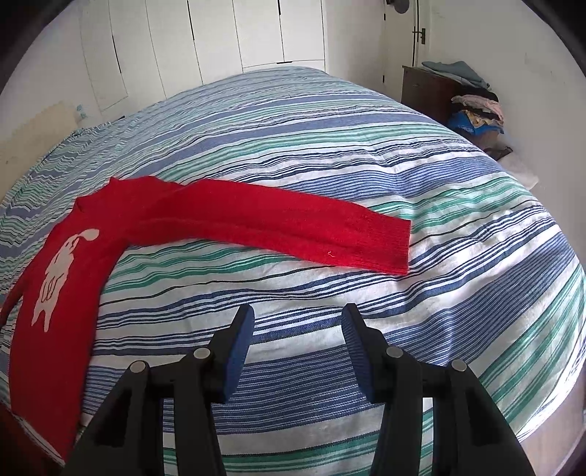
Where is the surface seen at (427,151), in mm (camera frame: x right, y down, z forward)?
(225, -163, 312)

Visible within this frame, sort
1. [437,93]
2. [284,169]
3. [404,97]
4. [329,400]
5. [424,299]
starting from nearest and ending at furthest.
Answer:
1. [329,400]
2. [424,299]
3. [284,169]
4. [437,93]
5. [404,97]

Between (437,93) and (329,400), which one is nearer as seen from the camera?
(329,400)

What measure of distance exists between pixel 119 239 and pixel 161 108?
95.2 cm

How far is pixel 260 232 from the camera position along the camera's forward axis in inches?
8.52

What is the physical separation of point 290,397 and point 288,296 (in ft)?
0.26

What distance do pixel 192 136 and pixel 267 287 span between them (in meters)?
0.42

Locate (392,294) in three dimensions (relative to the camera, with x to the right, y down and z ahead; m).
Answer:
(0.079, 0.039, 0.171)

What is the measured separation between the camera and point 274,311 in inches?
6.56

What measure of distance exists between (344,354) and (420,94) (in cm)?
164.2

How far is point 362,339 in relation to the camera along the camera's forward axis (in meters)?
0.08

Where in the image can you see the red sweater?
(66,293)

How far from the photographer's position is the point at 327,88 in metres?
0.60

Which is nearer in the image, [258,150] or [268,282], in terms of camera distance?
[268,282]

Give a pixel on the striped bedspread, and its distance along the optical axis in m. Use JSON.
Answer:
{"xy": [330, 154], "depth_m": 0.317}

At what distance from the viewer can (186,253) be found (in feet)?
0.70

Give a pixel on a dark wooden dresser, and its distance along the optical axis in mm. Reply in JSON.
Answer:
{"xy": [429, 90], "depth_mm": 1003}

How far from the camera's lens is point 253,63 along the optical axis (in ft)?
4.66

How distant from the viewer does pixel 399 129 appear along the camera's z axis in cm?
36.2

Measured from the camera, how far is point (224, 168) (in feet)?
1.01
